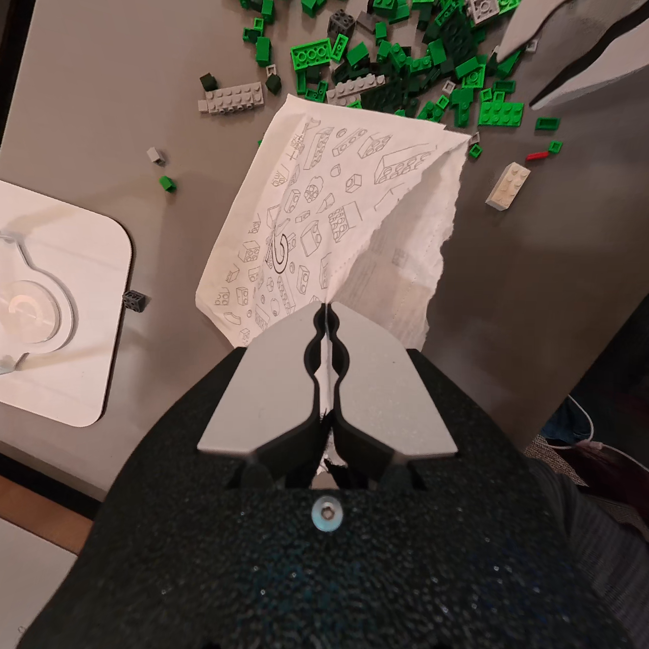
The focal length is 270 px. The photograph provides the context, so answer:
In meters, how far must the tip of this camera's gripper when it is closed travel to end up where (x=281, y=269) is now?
0.057

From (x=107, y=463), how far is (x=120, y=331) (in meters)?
0.156

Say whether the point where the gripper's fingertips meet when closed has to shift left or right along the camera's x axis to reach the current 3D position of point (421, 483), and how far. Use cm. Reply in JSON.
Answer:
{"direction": "right", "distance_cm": 2.0}

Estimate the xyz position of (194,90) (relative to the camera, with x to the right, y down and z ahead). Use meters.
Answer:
(-0.111, -0.201, 0.233)

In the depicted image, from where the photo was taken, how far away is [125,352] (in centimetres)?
28.1

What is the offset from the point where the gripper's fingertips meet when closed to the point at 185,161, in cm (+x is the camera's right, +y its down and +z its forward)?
(-12.5, -13.7, 10.0)

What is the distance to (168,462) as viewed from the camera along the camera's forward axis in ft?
0.201

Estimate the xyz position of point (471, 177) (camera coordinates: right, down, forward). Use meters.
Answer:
(0.125, -0.126, 0.233)

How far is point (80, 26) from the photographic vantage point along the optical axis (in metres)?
0.229

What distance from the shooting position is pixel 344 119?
166mm

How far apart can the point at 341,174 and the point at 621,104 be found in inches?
9.88

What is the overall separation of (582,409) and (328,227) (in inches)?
13.08

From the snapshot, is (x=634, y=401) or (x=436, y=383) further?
(x=634, y=401)

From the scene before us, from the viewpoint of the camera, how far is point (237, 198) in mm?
228

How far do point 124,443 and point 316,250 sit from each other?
0.314 metres

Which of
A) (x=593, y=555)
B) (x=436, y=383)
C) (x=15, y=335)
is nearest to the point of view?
(x=436, y=383)

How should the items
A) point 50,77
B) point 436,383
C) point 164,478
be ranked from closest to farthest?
point 164,478
point 436,383
point 50,77

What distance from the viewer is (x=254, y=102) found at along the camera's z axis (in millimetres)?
229

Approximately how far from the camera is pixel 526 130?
0.224 metres

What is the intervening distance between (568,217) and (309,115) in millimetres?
231

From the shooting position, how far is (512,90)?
215mm

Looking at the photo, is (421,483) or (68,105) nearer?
(421,483)

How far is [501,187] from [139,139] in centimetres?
31.5

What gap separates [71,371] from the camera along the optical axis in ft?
0.936

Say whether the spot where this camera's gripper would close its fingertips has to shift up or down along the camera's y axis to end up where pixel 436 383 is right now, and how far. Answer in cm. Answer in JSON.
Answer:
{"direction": "down", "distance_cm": 2.7}

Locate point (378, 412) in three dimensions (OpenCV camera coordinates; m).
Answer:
(0.015, 0.024, 0.073)

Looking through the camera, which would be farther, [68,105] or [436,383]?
[68,105]
